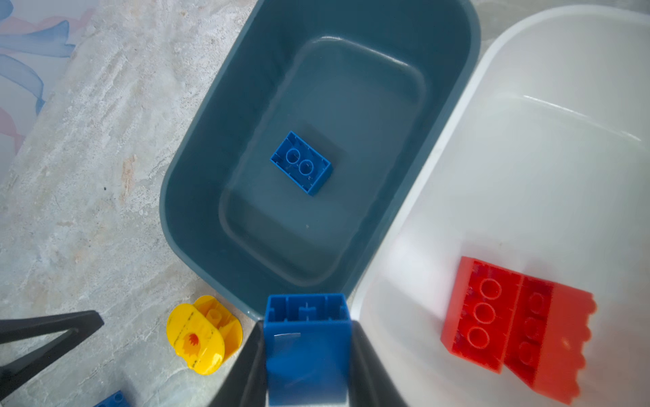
If the left half of the photo were blacked out, could you still see the part of the white tub at pixel 529,195?
yes
Moving the white tub at pixel 529,195 away from the photo's centre by pulling: which side is the puller on, right or left?
right
